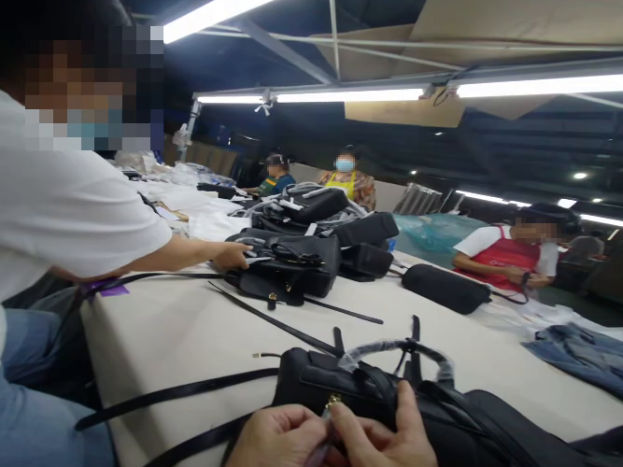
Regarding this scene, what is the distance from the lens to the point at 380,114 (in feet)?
6.226

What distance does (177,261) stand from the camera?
48.6 cm

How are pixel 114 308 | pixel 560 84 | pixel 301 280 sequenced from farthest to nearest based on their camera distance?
pixel 560 84
pixel 301 280
pixel 114 308

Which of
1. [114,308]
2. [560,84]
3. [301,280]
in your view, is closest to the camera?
[114,308]

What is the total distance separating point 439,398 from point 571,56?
4.788ft

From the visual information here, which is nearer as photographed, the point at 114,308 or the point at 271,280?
the point at 114,308

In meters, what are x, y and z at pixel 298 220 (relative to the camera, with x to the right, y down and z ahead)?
(-0.061, -0.078, 1.308)

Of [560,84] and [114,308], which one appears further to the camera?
[560,84]

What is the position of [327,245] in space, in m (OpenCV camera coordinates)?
(0.043, 0.047, 0.901)

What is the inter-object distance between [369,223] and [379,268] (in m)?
0.244

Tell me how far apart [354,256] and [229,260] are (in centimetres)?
46.7

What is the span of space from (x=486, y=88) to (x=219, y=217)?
135.7cm

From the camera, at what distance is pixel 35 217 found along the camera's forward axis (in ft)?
0.836

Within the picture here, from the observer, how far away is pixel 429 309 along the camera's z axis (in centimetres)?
103.9

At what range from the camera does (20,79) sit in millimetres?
279

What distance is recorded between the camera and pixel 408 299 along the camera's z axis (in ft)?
3.561

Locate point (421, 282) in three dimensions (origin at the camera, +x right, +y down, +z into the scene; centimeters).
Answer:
(41.3, 24.9, 119.5)

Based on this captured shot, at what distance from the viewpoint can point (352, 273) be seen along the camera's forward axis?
1100 millimetres

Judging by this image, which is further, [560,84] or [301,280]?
[560,84]

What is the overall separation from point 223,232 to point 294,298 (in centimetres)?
46.8

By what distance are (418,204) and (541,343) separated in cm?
256.5

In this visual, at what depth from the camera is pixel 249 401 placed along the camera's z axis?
16.91 inches

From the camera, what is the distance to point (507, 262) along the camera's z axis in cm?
176.5
